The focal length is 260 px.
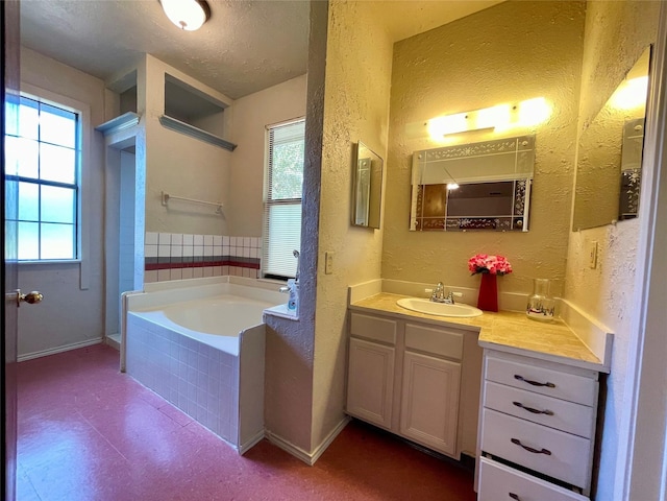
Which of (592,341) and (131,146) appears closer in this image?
(592,341)

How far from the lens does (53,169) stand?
252 cm

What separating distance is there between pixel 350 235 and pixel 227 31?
6.21ft

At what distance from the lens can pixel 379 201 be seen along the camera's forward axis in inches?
78.5

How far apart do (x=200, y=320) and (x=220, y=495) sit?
1607mm

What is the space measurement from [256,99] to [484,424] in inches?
130

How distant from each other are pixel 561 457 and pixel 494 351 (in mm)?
428

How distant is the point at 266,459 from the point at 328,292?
990 mm

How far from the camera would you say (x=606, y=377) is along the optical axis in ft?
3.22

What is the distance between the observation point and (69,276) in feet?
8.60

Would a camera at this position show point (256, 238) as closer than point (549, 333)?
No

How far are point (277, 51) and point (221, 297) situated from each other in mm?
2465

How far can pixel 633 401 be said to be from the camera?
764 millimetres

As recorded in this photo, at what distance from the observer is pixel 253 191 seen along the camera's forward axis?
2918 millimetres

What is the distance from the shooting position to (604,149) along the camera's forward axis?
1.13 m

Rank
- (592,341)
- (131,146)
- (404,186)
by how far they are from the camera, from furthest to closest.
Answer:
(131,146) → (404,186) → (592,341)

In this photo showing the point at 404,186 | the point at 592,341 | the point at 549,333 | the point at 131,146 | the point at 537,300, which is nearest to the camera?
the point at 592,341

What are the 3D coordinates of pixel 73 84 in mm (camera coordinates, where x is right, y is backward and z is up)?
(-2534, -2562, 1620)

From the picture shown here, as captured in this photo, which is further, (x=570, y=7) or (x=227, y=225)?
(x=227, y=225)

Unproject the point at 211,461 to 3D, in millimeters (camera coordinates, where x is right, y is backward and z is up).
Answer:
(-665, -1428, -1146)

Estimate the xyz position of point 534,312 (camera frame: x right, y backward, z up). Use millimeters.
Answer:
(1154, -1513, -357)

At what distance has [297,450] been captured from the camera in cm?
149

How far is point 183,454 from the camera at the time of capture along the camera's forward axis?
4.81ft
